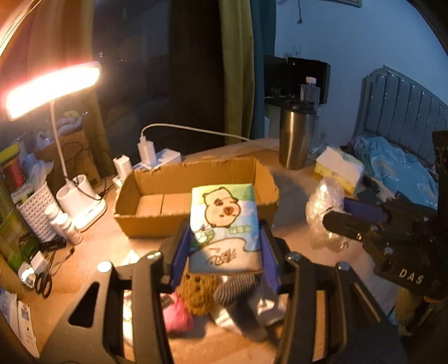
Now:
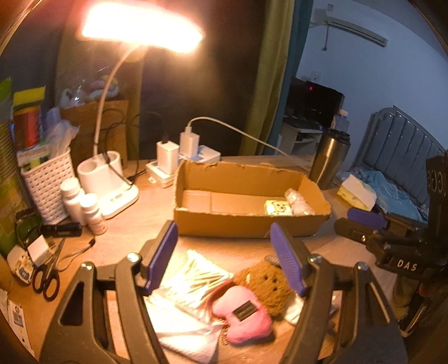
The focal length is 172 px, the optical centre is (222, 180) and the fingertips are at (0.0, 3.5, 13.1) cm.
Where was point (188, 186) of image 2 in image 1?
[143, 192]
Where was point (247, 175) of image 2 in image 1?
[192, 173]
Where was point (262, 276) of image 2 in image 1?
[185, 275]
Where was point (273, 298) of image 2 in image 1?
[197, 298]
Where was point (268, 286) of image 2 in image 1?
[190, 285]
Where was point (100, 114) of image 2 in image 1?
[59, 151]
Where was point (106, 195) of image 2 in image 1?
[80, 212]
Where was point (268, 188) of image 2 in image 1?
[219, 181]
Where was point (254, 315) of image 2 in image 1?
[171, 311]
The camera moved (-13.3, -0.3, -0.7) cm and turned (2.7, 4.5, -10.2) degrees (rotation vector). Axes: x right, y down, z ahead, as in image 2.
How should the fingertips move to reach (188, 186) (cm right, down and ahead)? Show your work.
In image 1: (143, 192)
Lens distortion: too large to triangulate
Depth ≈ 33.7 cm
Right of the camera = (x − centre x) × depth / focal length = (188 − 222) × 33.7 / 172 = -6.7 cm
Down from the camera = (y − centre y) × depth / focal length = (186 − 180) × 33.7 / 172 = 1.2 cm
From the fingertips = (right, down, depth) − fingertips = (-6.7, 1.2, 33.7) − (0.0, 3.5, 13.1) = (-6.7, -2.3, 20.6) cm
Between the fingers? no
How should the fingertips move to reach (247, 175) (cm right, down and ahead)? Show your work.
In image 1: (192, 173)
Lens distortion: small
With the camera's turn undone = (192, 173) rotated by (-2.7, -4.5, 10.2) degrees = (179, 175)
Parallax in x = 179 − 247 = -68 px
Pixels from centre = 179 − 222 = -43 px
Depth = (focal length × move right − pixels from centre × move ahead) / parallax = (172 × (-13.3) − (-43) × (-0.7)) / (-68) = (-2287.6 − 30.1) / (-68) = -2317.7 / (-68) = 34.1 cm
Right of the camera = (x − centre x) × depth / focal length = (247 − 222) × 34.1 / 172 = 5.0 cm
Down from the camera = (y − centre y) × depth / focal length = (175 − 180) × 34.1 / 172 = -1.0 cm
From the fingertips = (right, down, depth) − fingertips = (5.0, -1.0, 34.1) − (0.0, 3.5, 13.1) = (5.0, -4.5, 21.0) cm
Between the fingers? no
